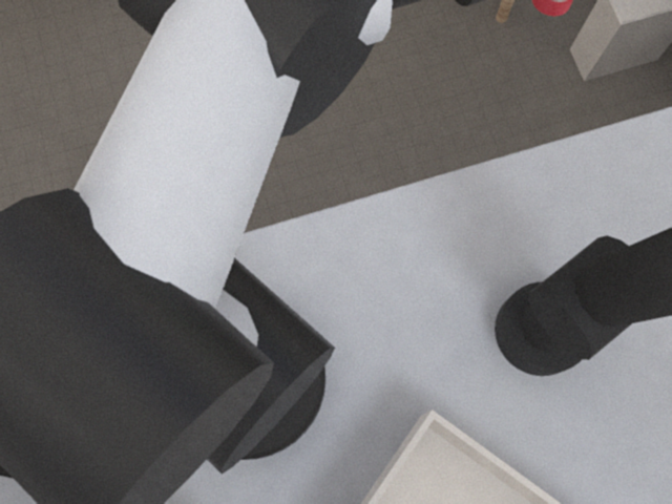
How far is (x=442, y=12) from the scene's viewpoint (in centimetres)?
185.8

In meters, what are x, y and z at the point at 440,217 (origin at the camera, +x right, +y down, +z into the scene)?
(0.103, -0.034, 0.724)

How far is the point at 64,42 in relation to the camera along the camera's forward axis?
1.835m

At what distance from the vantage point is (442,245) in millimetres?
716

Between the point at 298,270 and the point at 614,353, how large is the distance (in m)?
0.308

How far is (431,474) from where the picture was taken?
65.6 cm

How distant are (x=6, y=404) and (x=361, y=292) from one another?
45.0cm

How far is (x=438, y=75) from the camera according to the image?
1.810m

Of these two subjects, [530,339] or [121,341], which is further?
[530,339]

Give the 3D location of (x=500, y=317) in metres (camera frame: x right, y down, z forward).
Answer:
(0.150, 0.060, 0.670)

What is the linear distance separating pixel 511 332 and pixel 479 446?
0.385ft

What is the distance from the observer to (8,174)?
1739mm

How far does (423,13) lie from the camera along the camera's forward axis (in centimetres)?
185.7

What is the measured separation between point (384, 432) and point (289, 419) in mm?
92

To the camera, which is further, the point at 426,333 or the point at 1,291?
the point at 426,333

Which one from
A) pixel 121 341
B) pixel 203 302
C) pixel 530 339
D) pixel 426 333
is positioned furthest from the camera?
pixel 426 333

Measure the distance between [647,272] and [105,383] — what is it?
29.8 cm

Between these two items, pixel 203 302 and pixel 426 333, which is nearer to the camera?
pixel 203 302

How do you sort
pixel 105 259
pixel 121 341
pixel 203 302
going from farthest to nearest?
pixel 203 302 > pixel 105 259 > pixel 121 341

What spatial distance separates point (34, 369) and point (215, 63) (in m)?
0.170

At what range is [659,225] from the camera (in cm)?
72.2

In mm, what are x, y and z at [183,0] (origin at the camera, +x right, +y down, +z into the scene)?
(-81, -133, 389)

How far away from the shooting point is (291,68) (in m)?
0.390
